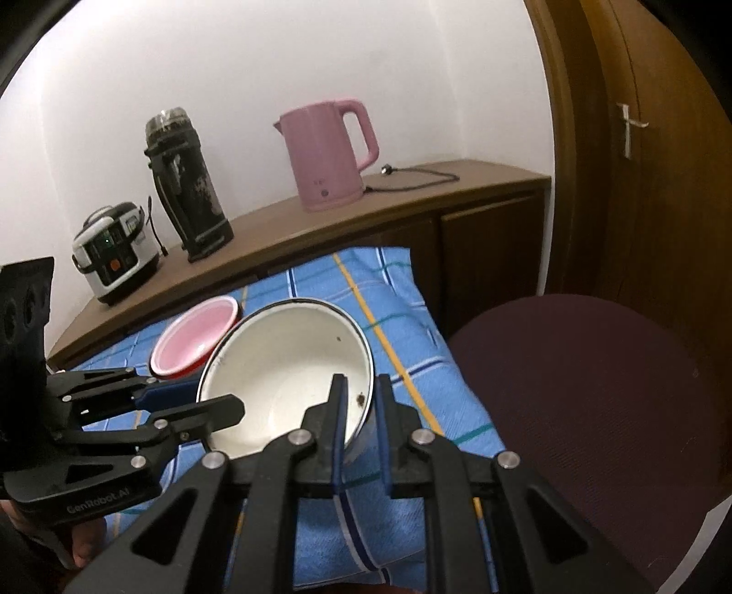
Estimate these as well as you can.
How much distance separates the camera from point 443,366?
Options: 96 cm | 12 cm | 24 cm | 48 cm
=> 24 cm
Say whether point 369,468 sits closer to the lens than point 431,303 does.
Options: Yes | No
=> Yes
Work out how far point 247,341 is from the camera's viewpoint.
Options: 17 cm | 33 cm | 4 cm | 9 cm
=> 17 cm
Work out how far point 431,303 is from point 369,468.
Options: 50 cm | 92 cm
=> 50 cm
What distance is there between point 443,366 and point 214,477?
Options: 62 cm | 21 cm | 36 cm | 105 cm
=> 21 cm
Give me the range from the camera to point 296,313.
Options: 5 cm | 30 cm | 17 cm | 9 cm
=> 17 cm
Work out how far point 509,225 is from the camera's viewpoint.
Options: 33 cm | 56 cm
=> 56 cm
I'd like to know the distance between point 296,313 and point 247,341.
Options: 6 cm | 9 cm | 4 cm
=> 4 cm
